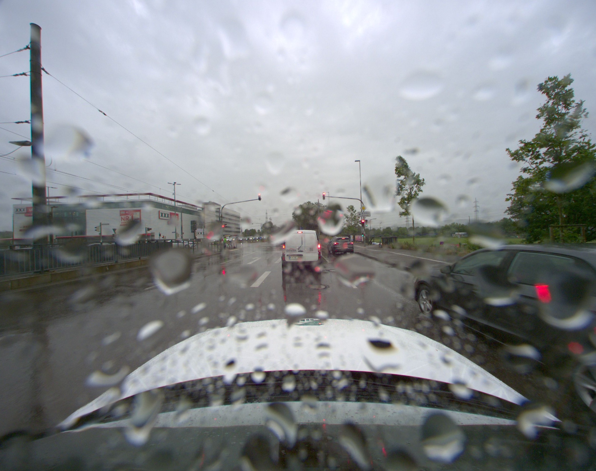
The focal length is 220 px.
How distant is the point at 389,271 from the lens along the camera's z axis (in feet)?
28.9

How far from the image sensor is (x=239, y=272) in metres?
9.46

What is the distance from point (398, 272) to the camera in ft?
29.0

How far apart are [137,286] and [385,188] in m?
24.3

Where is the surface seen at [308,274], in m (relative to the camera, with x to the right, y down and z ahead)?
(0.29, 1.68, 9.30)

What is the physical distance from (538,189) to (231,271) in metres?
13.9

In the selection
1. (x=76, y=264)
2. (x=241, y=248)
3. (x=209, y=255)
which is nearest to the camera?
(x=76, y=264)

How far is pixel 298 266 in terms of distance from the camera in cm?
947

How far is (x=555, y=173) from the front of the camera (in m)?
8.17

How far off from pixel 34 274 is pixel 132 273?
3.01 m

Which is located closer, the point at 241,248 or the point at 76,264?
the point at 76,264

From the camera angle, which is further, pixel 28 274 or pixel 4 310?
pixel 28 274

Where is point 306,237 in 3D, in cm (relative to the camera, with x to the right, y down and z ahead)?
(18, 14, 956)

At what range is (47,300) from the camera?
709cm

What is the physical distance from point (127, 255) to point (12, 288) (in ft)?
14.7

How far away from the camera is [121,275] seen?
944 centimetres

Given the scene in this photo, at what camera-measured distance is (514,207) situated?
3365 centimetres

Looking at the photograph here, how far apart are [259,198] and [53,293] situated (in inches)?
805

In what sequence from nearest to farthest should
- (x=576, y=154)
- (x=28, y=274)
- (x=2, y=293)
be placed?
1. (x=2, y=293)
2. (x=28, y=274)
3. (x=576, y=154)

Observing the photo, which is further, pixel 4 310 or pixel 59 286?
pixel 59 286

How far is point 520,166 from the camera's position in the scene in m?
9.29

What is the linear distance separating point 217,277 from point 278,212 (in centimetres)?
351

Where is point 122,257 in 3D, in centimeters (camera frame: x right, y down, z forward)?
(-843, 105, 1045)
